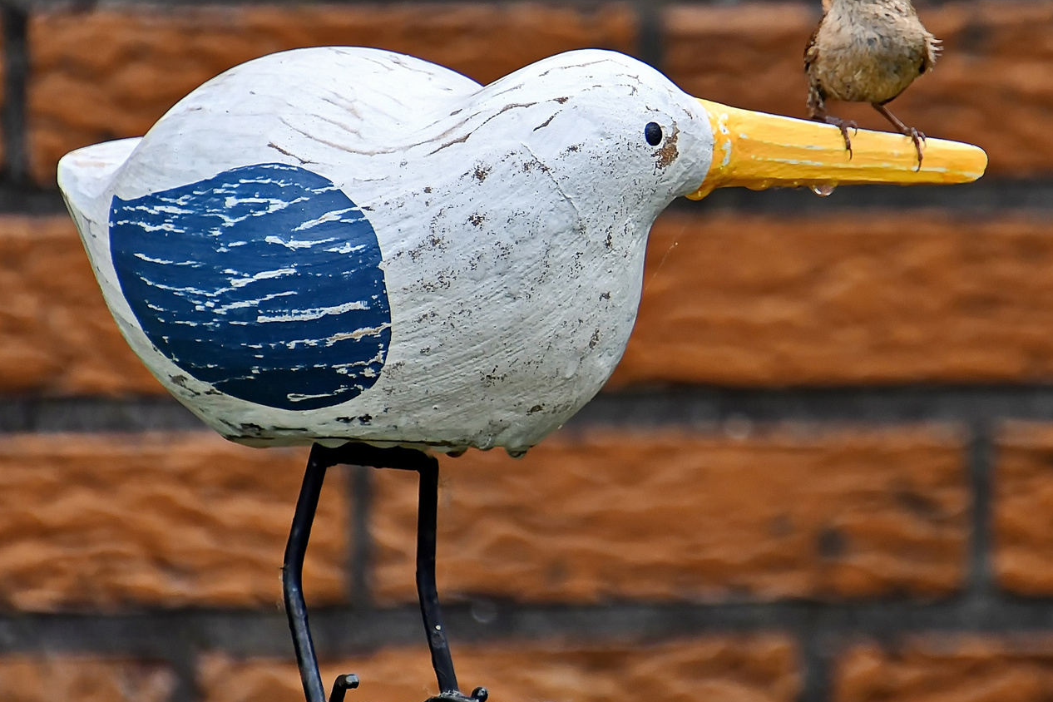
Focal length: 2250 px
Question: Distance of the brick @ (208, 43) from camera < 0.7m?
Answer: No

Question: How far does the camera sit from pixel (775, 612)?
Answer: 0.937m

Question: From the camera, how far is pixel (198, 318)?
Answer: 0.658m

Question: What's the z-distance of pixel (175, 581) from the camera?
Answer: 0.917m

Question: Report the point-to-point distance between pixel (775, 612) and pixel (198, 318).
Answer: 0.352m

